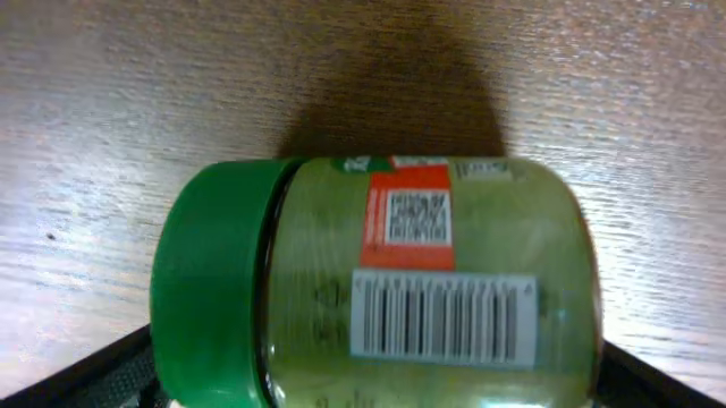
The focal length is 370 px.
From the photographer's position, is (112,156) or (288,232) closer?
(288,232)

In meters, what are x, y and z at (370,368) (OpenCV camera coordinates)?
(0.002, 0.029, 0.063)

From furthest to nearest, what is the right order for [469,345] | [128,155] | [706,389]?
[706,389]
[128,155]
[469,345]

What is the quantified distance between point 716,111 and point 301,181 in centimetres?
11.1

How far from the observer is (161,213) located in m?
0.138

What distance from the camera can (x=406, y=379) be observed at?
62 millimetres

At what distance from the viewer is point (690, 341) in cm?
14.2

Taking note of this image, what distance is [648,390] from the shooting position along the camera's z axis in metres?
0.061

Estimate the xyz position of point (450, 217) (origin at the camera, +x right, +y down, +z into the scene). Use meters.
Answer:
(0.017, 0.003, 0.068)

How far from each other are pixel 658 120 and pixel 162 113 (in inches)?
5.71

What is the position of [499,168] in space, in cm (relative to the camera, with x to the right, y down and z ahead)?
(2.9, -0.7, 7.6)

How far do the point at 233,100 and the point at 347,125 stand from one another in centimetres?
3.5

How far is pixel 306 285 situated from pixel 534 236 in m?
0.041

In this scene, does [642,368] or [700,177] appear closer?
[642,368]

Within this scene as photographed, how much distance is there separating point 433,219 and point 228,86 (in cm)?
7.6

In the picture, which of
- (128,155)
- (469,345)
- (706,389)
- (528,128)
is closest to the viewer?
(469,345)

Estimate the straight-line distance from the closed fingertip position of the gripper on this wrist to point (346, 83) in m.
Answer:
0.069

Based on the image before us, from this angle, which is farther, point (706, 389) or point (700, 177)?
point (706, 389)

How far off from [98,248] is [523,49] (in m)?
0.172

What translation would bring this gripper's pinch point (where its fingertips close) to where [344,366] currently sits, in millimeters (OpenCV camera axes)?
(-2, -6, -31)

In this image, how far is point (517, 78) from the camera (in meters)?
0.098

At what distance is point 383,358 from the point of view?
6.3 centimetres

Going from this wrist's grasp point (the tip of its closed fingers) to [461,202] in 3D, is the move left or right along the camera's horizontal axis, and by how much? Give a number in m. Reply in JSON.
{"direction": "right", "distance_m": 0.019}

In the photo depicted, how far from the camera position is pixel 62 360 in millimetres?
204

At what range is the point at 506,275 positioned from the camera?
62mm

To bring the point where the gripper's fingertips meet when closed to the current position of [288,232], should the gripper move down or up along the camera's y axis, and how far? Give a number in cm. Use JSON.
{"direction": "up", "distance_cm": 2.9}

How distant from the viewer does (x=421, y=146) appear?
0.112m
